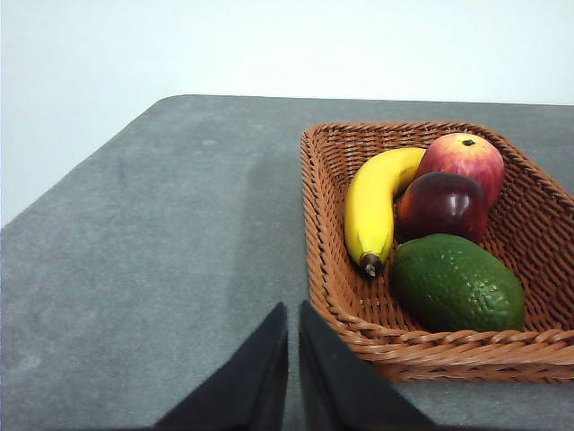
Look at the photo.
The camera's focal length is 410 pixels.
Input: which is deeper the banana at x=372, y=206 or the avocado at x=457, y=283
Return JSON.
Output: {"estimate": "banana"}
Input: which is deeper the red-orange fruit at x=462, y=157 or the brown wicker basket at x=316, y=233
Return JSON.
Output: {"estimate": "red-orange fruit"}
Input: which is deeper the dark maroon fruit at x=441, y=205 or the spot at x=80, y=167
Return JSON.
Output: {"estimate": "spot at x=80, y=167"}
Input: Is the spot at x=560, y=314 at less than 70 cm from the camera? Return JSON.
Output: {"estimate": true}
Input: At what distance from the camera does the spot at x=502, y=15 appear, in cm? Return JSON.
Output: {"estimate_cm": 62.2}
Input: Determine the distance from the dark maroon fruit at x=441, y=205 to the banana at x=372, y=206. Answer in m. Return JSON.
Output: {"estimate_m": 0.049}
